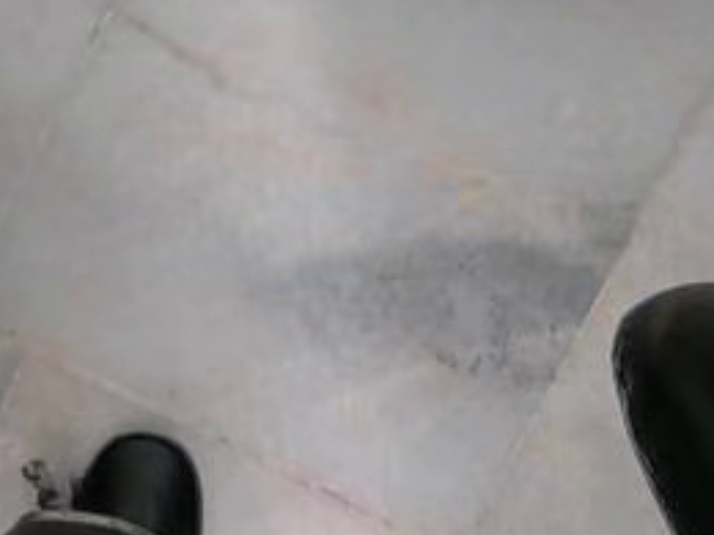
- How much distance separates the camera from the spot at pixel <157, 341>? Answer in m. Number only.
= 0.603
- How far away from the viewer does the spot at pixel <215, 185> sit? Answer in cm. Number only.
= 60.8
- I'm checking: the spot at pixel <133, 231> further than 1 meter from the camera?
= no
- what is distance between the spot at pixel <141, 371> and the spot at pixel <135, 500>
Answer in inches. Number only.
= 3.1
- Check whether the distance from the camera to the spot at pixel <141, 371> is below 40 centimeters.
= no
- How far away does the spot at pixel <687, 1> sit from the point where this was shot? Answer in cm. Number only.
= 64.9
